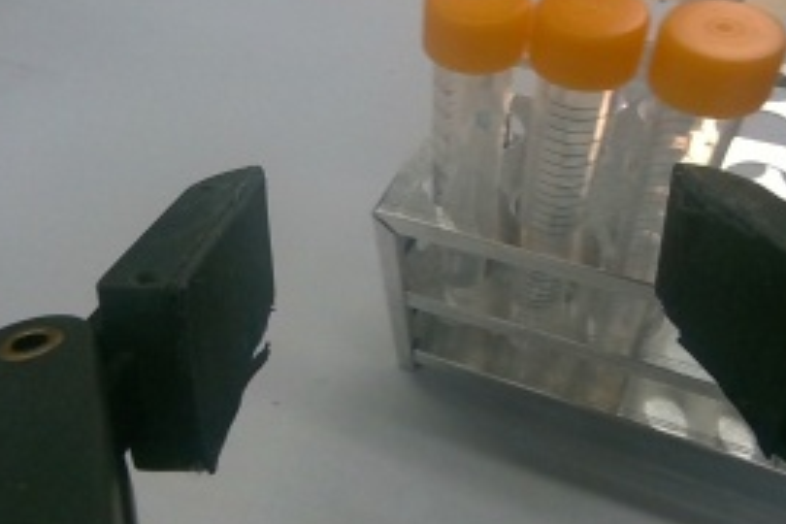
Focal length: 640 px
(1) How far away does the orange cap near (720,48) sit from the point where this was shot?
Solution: Maybe 10.3 cm.
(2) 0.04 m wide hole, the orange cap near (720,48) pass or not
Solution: Yes.
